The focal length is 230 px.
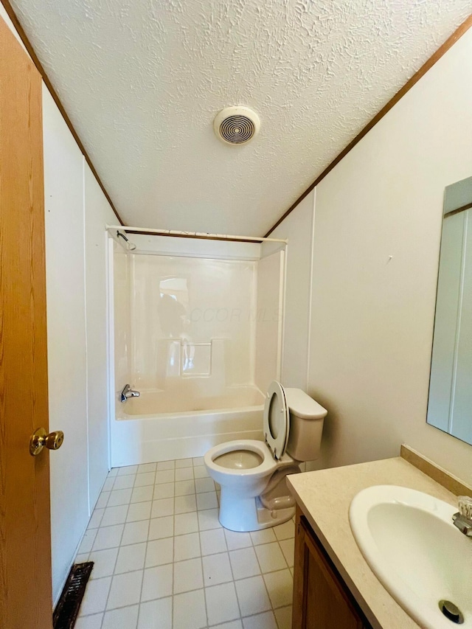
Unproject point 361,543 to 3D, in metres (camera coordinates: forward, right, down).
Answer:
(0.61, 0.33, 0.60)

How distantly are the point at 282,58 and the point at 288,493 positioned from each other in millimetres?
2341

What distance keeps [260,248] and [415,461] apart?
2.44 m

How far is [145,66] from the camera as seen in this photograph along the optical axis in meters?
0.92

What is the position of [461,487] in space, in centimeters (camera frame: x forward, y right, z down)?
(79, 77, 59)

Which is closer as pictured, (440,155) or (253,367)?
(440,155)

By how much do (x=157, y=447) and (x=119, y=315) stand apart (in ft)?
4.08

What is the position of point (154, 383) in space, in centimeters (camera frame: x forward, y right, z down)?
(280, -98, 83)

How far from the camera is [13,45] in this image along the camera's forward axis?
1.96ft

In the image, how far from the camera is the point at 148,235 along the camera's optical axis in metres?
2.58

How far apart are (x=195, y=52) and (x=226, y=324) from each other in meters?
2.39

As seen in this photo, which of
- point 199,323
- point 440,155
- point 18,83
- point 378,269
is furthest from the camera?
point 199,323

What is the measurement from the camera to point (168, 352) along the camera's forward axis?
283 cm

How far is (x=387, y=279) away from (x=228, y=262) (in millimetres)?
2033

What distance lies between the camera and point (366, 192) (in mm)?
1248

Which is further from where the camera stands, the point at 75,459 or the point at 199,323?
the point at 199,323

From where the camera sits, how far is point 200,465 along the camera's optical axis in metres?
2.05

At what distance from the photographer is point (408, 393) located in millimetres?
1013

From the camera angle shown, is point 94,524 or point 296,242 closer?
point 94,524

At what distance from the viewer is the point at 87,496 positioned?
1459mm

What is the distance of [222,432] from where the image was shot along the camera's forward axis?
2.23m

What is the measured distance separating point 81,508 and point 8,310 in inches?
56.3

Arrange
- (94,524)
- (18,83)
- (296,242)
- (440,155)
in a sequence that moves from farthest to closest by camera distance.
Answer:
(296,242) > (94,524) > (440,155) > (18,83)
